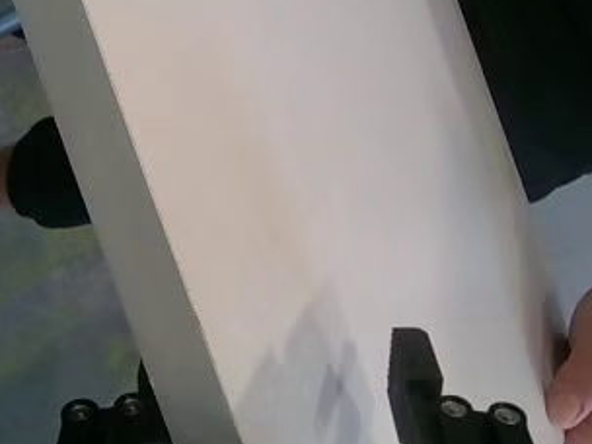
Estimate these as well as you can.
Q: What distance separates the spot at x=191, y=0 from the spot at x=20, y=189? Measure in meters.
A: Approximately 0.70 meters.
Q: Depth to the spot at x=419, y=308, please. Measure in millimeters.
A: About 256 millimeters.
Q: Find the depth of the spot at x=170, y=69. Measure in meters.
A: Maybe 0.16 meters.
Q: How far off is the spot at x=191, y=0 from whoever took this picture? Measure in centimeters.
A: Approximately 17 centimeters.
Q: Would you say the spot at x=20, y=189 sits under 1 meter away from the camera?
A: Yes.
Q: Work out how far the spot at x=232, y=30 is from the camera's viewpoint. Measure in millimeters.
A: The depth is 190 millimeters.
